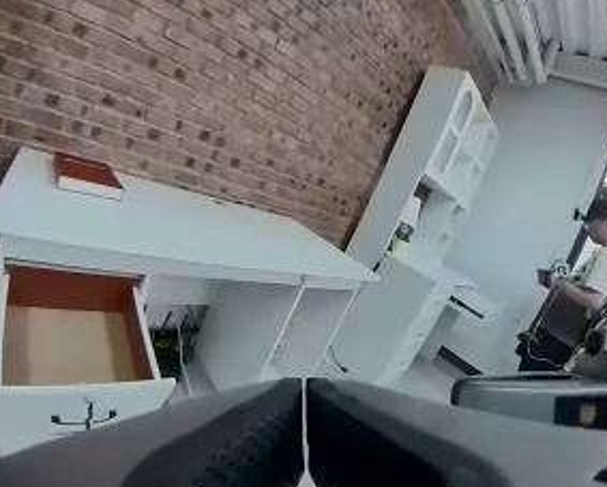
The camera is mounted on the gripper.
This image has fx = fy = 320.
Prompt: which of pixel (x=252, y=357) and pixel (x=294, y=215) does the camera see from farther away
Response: pixel (x=294, y=215)

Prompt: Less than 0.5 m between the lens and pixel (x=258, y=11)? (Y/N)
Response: N

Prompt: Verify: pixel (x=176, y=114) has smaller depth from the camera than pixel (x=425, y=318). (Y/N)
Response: Y

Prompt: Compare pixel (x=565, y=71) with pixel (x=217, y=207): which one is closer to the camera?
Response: pixel (x=217, y=207)

